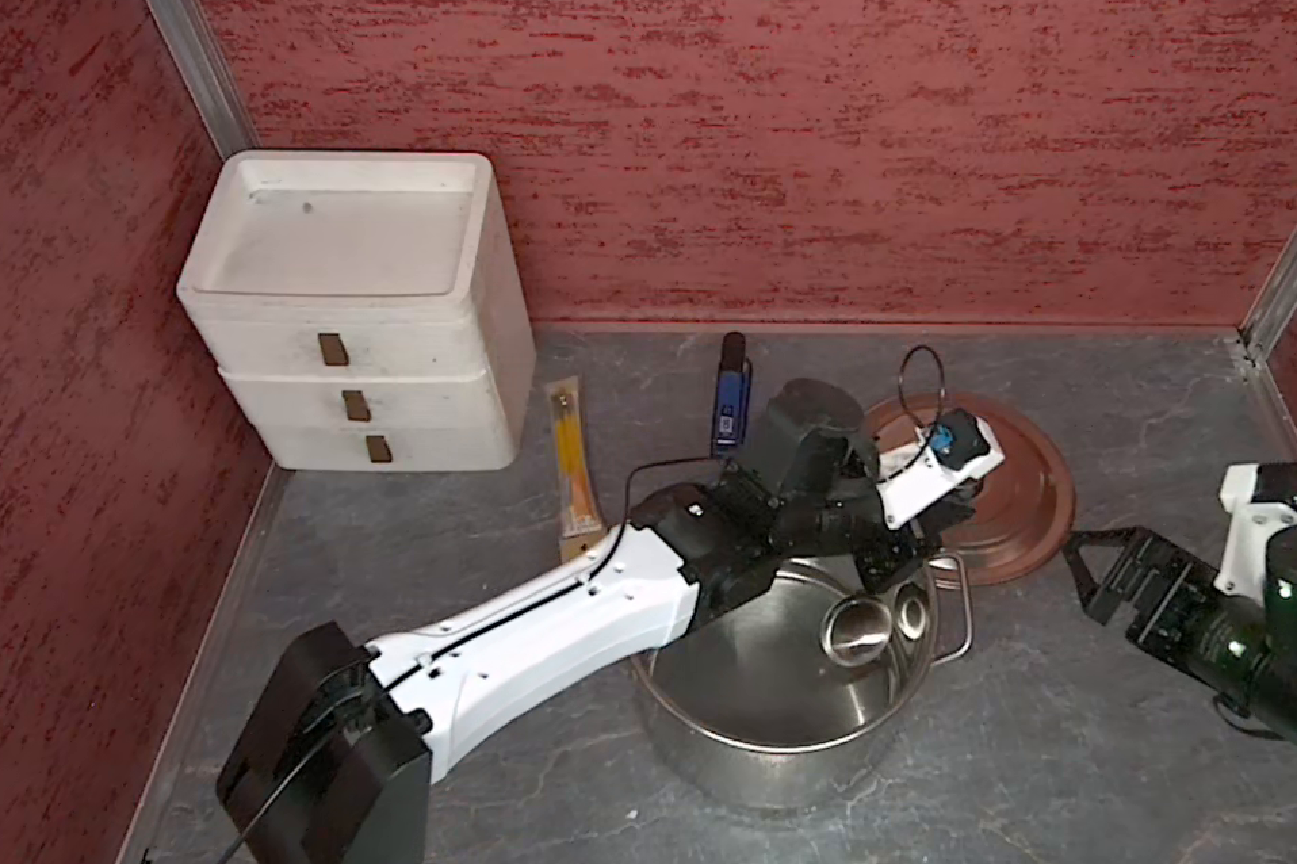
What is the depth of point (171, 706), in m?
0.960
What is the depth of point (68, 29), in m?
0.803
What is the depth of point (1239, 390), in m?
1.190
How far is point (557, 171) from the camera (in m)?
1.089
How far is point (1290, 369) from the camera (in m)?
1.219
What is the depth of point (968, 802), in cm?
86.7
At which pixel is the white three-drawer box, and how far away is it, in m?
(358, 309), 0.914 m
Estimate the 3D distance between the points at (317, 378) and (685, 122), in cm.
45.9
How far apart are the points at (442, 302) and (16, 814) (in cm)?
52.0
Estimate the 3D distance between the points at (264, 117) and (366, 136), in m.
0.102
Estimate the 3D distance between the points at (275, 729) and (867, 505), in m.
0.384
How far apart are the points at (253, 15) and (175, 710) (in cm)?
68.4
